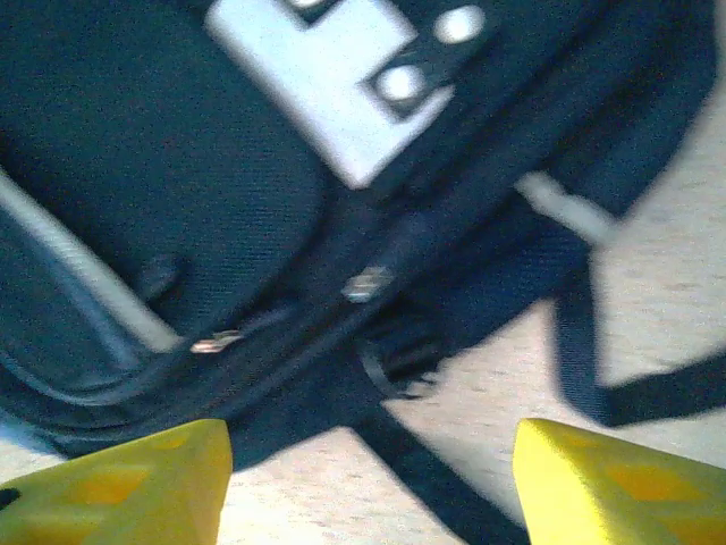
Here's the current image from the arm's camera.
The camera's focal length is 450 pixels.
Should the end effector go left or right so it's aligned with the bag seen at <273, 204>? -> I'd say left.
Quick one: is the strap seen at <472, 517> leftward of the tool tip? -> No
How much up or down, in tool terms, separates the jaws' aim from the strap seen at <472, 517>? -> 6 inches down in the wrist view.
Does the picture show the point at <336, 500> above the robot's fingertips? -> No.
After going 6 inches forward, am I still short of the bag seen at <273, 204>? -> No
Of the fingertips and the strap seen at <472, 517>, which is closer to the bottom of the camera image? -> The strap seen at <472, 517> is nearer the bottom of the camera image than the fingertips.
